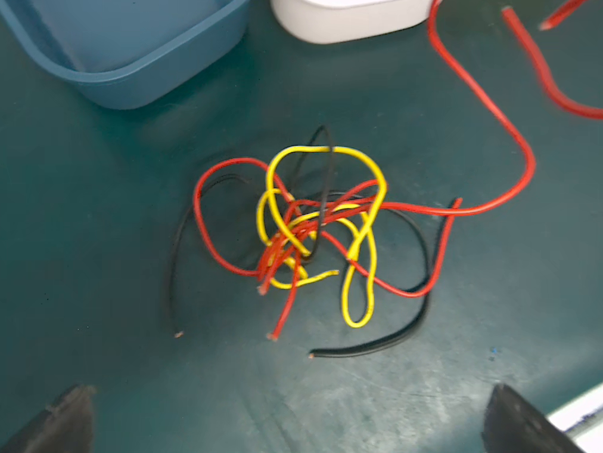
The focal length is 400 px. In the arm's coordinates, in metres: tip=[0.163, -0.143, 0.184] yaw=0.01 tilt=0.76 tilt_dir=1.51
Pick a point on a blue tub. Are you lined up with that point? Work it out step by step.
Blue tub: pixel (154, 85)
Spot straight below the gripper: (260, 351)
Error right in the picture ≈ -0.075 m
Error up in the picture ≈ 0.163 m
Picture right, in the arm's axes = (cos(yaw), sin(yaw)) = (cos(0.01), sin(0.01)) = (1.000, 0.010)
Picture up, in the arm's axes = (-sin(yaw), cos(yaw)) = (-0.010, 1.000)
Move = error right * picture right + error up * picture up = -0.075 * (1.000, 0.010) + 0.163 * (-0.010, 1.000) = (-0.077, 0.162) m
Goal = tip + move = (0.163, -0.143) + (-0.077, 0.162) = (0.086, 0.019) m
Length of the move = sqrt((-0.077)^2 + 0.162^2) = 0.179 m
Lined up (within 0.02 m)? 0.179 >= 0.02, so no
